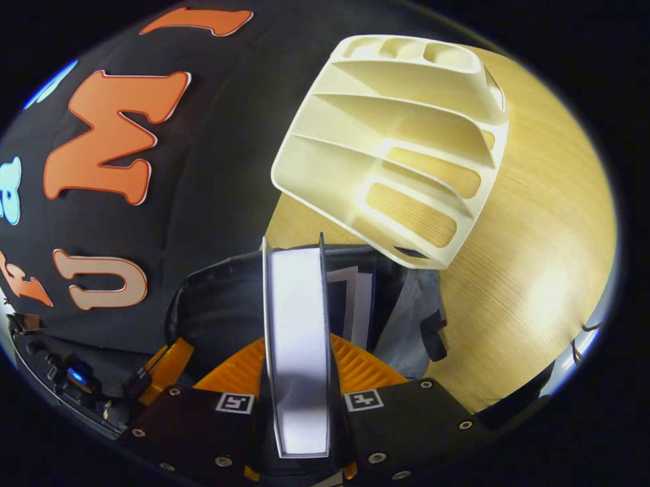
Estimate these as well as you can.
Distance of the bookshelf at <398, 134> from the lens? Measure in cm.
The distance between the camera and the bookshelf at <398, 134> comes out to 29.9 cm.
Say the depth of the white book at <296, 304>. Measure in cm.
The estimated depth of the white book at <296, 304> from the camera is 11.1 cm.
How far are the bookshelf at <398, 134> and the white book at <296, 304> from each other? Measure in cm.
The actual distance between the bookshelf at <398, 134> and the white book at <296, 304> is close to 33.1 cm.
